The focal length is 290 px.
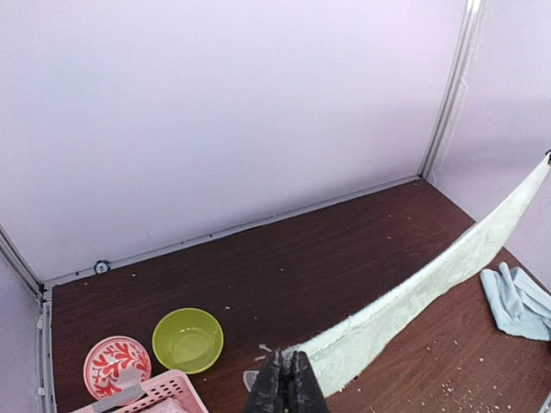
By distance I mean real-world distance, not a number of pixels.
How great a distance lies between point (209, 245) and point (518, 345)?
727 mm

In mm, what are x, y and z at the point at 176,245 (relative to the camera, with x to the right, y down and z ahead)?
(-243, 69, 628)

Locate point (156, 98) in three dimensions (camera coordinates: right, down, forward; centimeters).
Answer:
(-21.3, -19.7, 43.0)

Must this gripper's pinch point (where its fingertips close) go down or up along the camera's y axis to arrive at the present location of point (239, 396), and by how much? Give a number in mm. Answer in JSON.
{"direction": "down", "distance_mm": 226}

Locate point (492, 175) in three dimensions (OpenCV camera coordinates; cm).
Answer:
(63.7, -11.9, 71.5)

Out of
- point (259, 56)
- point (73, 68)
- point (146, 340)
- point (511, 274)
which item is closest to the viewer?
point (73, 68)

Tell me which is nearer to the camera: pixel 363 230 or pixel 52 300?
pixel 52 300

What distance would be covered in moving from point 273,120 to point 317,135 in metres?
0.124

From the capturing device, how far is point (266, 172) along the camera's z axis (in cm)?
63.8

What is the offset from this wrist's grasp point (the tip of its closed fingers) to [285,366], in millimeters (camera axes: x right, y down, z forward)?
(0, -5, -10)

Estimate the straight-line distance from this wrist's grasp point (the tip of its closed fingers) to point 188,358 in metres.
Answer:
0.402

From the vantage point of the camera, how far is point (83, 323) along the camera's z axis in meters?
0.440

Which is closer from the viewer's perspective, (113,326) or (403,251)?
(113,326)

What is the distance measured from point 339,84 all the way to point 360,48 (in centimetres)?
9.7

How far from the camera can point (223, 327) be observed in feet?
1.561

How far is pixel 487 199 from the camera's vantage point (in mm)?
749

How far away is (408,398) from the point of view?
38.2 cm

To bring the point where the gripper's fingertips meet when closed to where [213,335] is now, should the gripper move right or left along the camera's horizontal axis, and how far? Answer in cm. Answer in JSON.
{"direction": "left", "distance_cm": 11.5}

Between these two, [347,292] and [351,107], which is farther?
[351,107]

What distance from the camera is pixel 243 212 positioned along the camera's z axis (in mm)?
677

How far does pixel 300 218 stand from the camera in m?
0.708

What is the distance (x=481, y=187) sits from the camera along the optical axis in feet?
2.498

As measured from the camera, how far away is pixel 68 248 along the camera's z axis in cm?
49.9

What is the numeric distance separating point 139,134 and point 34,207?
0.843 feet

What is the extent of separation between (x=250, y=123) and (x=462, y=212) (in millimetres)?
684

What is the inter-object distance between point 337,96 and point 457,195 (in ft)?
1.860

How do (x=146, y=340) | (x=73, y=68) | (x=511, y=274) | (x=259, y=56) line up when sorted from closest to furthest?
1. (x=73, y=68)
2. (x=146, y=340)
3. (x=259, y=56)
4. (x=511, y=274)
